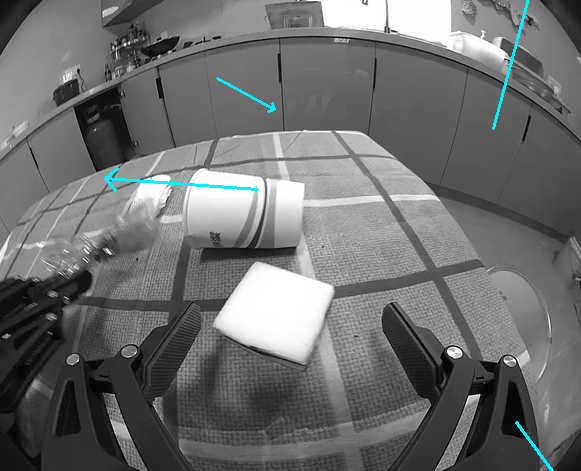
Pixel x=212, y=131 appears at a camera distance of 122.6 centimeters.
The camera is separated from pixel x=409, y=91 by 75.9 centimeters.
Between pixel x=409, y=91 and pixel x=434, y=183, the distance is 49.5 centimeters.
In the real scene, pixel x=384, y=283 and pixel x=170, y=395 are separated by 17.2 centimeters, point to point.
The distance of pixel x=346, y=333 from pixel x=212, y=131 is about 138.2 centimeters.
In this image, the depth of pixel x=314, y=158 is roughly 30.7 centimeters.
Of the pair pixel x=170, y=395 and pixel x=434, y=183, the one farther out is pixel x=434, y=183.
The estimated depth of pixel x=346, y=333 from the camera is 13.9 centimeters.
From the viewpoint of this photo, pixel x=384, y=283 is 16.4 centimeters away.
